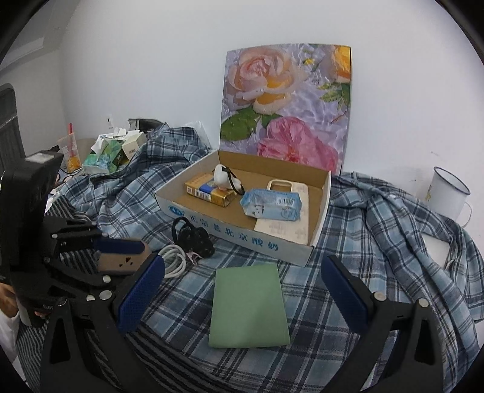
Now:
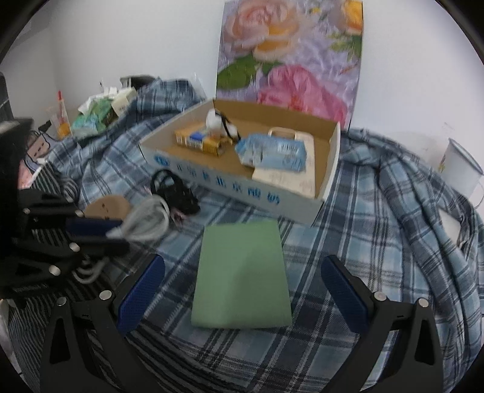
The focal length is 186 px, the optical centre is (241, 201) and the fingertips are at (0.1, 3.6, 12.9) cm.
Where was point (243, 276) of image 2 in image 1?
[250, 307]
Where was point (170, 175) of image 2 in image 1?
[183, 220]
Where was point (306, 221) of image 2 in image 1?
[300, 263]
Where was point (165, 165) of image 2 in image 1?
[180, 215]
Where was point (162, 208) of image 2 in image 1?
[179, 253]
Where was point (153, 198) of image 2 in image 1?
[171, 244]
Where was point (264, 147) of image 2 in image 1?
[265, 201]
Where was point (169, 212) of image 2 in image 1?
[185, 255]
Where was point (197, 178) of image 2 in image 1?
[208, 228]
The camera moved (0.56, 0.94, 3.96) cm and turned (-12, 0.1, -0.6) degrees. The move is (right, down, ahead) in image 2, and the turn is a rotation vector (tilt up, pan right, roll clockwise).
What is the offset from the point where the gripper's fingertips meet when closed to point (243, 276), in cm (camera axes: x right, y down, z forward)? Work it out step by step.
Match in image 1: (250, 307)
Lens distortion: too large to triangulate
Estimated depth: about 13.3 cm
Right of the camera: about 0.2 cm
Down from the camera: about 5.7 cm
From the fingertips = (right, down, depth) - fingertips = (0.2, 5.7, 13.3) - (0.1, 3.6, 12.9) = (0.1, 2.1, 0.4) cm
Is that point where the fingertips would close? no
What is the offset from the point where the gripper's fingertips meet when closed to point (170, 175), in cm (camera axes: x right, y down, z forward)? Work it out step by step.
Match in image 1: (183, 220)
Lens distortion: too large to triangulate
Estimated depth: about 19.9 cm
Right of the camera: about -8.1 cm
Down from the camera: about -3.0 cm
From the fingertips = (right, down, depth) - fingertips = (-8.1, -3.0, 19.9) - (0.1, 3.6, 12.9) = (-8.2, -6.6, 7.0) cm
Is that point where the fingertips would close? no
